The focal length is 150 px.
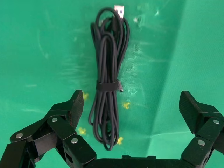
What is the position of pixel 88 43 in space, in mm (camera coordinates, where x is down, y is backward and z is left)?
(-53, -203, 31)

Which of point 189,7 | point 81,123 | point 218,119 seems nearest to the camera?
point 218,119

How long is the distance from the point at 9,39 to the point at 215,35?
268mm

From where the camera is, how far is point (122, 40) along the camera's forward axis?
0.566 ft

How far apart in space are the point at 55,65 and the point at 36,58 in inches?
1.17

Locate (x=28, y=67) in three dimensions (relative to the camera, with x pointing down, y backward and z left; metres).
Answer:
(-0.024, -0.230, 0.121)

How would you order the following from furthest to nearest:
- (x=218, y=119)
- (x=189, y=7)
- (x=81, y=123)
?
(x=81, y=123), (x=189, y=7), (x=218, y=119)

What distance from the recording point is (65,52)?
8.38 inches

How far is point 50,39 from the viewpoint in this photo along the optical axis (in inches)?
8.31

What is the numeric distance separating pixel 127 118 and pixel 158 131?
47 mm

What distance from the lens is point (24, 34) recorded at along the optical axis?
0.21 metres

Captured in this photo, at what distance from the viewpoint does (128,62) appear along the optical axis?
0.19m

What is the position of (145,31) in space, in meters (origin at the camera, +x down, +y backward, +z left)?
(-0.063, -0.181, -0.040)

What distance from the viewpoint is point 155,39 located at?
0.596 feet

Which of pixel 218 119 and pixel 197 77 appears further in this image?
pixel 197 77

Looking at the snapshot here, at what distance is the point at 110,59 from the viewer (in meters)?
0.17

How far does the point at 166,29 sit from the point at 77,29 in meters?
0.11

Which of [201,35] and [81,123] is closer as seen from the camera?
[201,35]

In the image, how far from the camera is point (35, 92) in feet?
0.79

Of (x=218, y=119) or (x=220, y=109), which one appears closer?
(x=218, y=119)

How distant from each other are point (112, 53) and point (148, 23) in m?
0.06

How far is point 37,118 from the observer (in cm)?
25.1

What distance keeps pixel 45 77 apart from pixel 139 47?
0.464 feet
